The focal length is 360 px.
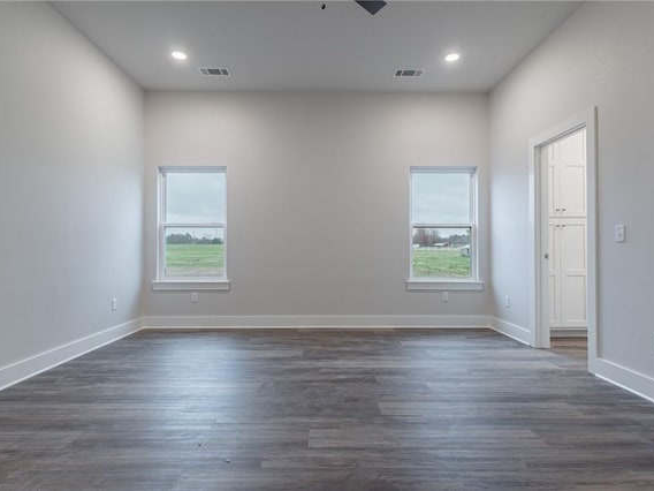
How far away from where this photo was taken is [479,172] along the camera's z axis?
4.56 meters

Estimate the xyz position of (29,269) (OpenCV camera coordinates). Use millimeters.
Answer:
(-2251, 178, 2693)

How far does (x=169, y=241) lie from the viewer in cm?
462

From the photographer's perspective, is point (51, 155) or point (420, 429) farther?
point (51, 155)

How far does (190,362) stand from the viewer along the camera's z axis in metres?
3.03

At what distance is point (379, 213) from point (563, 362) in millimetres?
2448

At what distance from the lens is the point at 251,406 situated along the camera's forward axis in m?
2.16

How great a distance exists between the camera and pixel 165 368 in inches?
114

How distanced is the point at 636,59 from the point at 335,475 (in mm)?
3148

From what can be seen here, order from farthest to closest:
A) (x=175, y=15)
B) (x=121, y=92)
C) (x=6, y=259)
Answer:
1. (x=121, y=92)
2. (x=175, y=15)
3. (x=6, y=259)

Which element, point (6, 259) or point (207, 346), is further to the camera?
point (207, 346)

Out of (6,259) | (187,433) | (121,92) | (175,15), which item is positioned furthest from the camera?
(121,92)

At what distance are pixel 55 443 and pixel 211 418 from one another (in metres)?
0.73

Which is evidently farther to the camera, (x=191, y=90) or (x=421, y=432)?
(x=191, y=90)

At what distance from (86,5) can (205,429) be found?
3379mm

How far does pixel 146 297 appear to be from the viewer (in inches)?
177

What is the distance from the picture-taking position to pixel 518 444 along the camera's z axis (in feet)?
5.67

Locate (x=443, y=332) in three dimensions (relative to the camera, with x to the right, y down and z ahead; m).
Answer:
(1.38, 1.03, 4.20)

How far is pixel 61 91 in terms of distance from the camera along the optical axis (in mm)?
3052

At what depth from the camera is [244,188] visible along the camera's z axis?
450 centimetres

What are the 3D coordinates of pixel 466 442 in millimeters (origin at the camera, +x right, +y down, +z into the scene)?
(690, 969, 1751)

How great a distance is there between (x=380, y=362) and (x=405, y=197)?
7.39 ft

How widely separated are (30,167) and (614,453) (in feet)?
13.3
